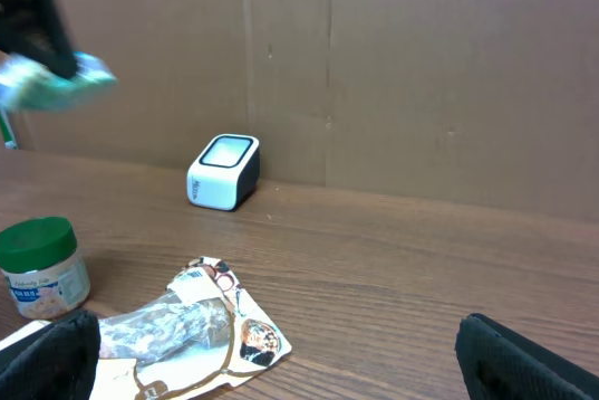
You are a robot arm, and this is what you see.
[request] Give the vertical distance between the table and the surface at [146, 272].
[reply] 0 mm
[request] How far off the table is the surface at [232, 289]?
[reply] 29 mm
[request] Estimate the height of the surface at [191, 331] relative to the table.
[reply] 27 mm
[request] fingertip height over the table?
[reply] 189 mm
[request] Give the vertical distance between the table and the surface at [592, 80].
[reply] 196 mm
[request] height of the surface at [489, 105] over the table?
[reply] 158 mm
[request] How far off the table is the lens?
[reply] 260 mm
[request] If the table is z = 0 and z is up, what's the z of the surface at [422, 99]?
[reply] 161 mm
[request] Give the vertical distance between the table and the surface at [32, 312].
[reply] 15 mm
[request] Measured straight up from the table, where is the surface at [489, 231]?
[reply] 0 mm
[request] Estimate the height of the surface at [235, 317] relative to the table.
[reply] 22 mm
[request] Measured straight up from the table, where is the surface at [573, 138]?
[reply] 118 mm
